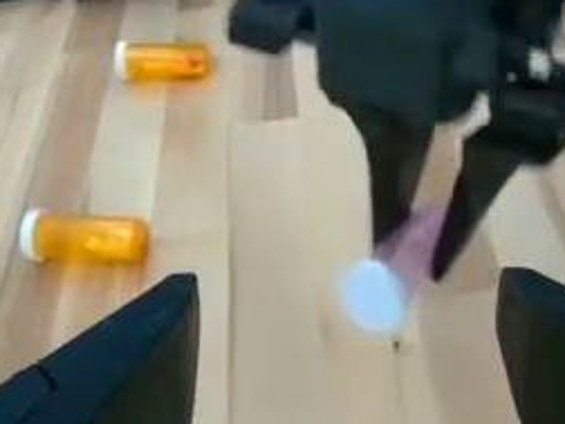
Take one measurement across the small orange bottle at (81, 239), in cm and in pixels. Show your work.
Actual size ≈ 6.7 cm
Edges: (18, 233), (145, 245)
Size in pixels = √((145 - 18)² + (245 - 233)²) = 128 px
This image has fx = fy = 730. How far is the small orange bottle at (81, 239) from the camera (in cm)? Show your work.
Depth = focal length × actual size / size in pixels = 730 × 6.7 / 128 = 38.2 cm
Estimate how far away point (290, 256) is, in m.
0.377
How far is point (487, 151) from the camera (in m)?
0.253
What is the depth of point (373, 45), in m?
0.204
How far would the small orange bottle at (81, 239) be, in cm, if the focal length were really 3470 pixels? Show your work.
Depth = focal length × actual size / size in pixels = 3470 × 6.7 / 128 = 181.6 cm
